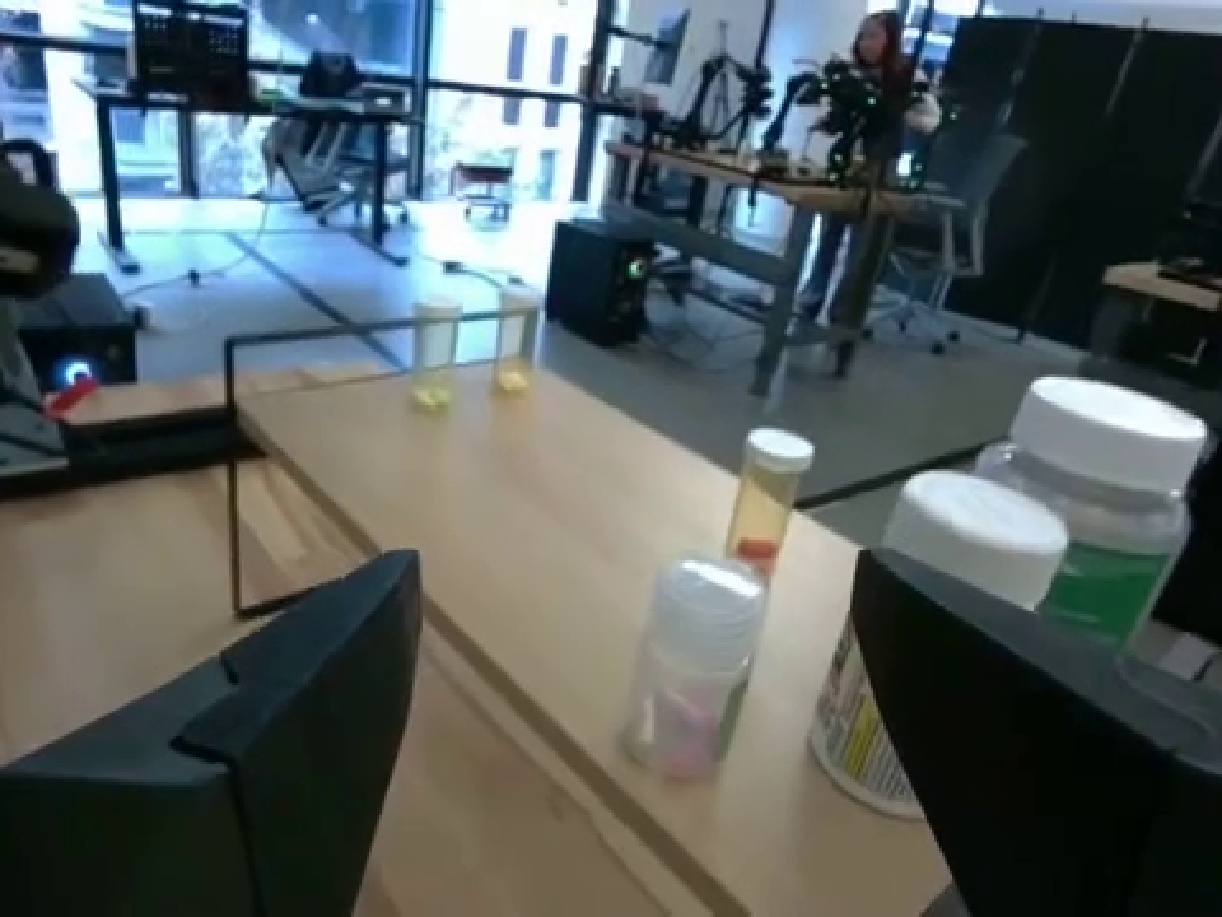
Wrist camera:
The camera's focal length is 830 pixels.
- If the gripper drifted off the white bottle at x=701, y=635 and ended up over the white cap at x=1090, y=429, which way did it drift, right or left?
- Right.
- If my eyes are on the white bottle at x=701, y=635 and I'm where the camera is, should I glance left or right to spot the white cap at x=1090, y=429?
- Right.
